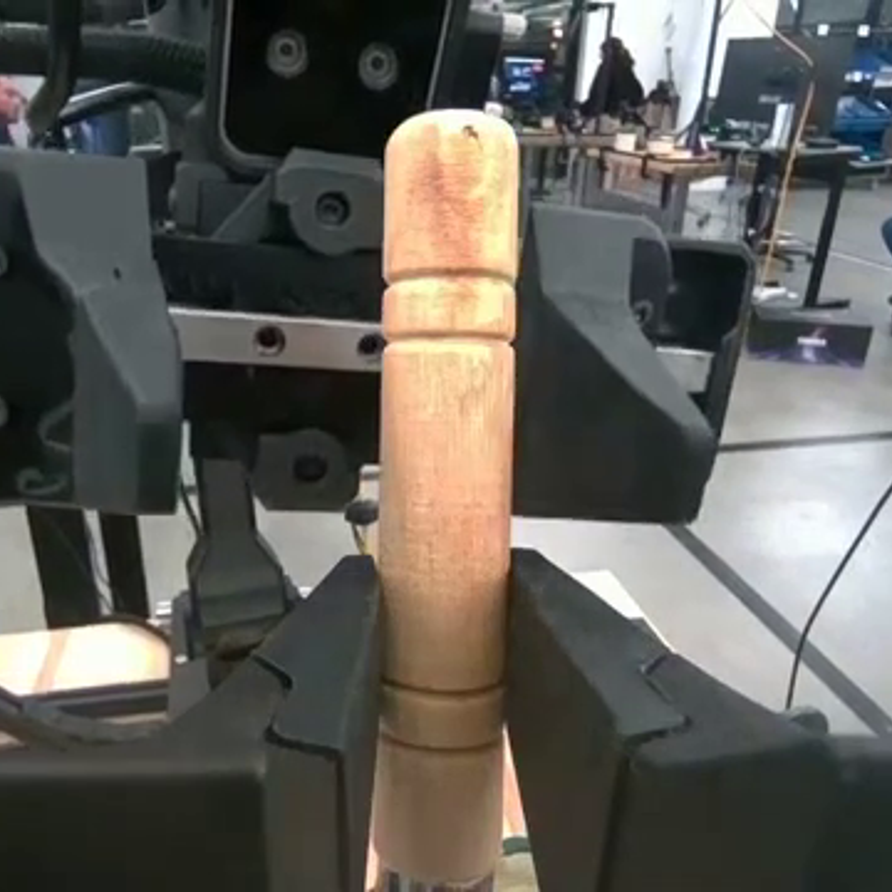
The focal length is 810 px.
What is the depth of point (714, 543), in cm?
256.7
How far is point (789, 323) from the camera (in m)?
4.158
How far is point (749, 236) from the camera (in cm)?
476.8
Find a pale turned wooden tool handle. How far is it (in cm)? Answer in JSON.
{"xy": [454, 147], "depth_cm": 9.3}
